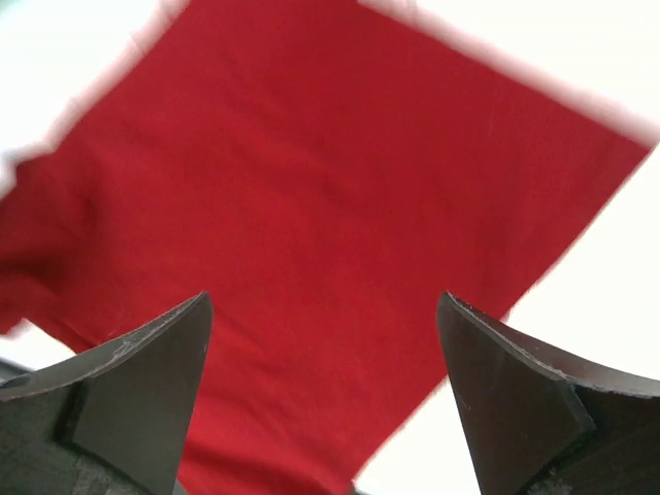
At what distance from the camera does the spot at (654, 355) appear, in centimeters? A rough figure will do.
25 centimeters
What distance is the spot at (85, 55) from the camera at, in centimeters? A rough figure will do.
40 centimeters
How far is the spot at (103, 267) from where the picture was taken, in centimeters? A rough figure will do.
42 centimeters
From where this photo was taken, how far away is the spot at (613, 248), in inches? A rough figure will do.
10 inches
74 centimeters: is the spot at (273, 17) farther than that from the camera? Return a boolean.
false
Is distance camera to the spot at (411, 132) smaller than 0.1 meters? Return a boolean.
false
